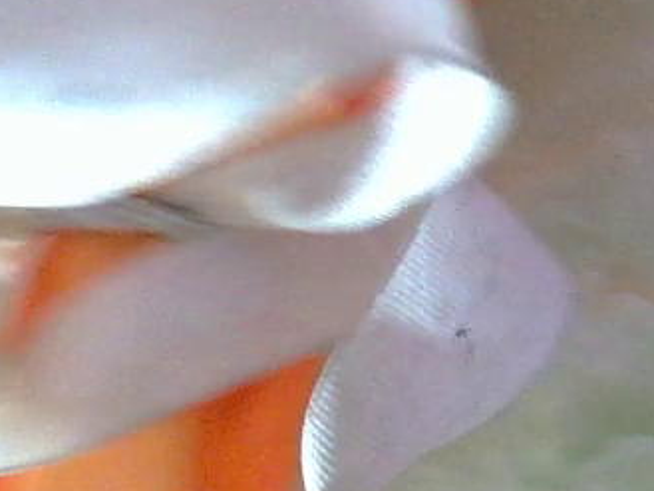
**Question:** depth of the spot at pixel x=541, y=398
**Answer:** The spot at pixel x=541, y=398 appears at a camera distance of 16.0 cm.

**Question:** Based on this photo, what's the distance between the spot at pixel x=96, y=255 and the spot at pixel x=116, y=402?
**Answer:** The spot at pixel x=96, y=255 and the spot at pixel x=116, y=402 sit about 2.3 cm from each other.

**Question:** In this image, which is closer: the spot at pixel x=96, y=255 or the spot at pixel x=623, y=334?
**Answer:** Of the spot at pixel x=96, y=255 and the spot at pixel x=623, y=334, the one in front from the camera's view is the spot at pixel x=96, y=255.

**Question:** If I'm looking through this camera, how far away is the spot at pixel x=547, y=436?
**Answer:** The camera is separated from the spot at pixel x=547, y=436 by 16.0 cm.

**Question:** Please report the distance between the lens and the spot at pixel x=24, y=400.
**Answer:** From the viewpoint of this photo, the spot at pixel x=24, y=400 is 10.6 cm away.

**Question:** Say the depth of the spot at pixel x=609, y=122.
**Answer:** The estimated depth of the spot at pixel x=609, y=122 from the camera is 15.3 cm.

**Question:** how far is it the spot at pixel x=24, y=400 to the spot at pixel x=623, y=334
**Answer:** In the real scene, the spot at pixel x=24, y=400 and the spot at pixel x=623, y=334 are separated by 11.2 cm, point to point.

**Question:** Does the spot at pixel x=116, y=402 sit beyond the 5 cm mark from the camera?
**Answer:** Yes.

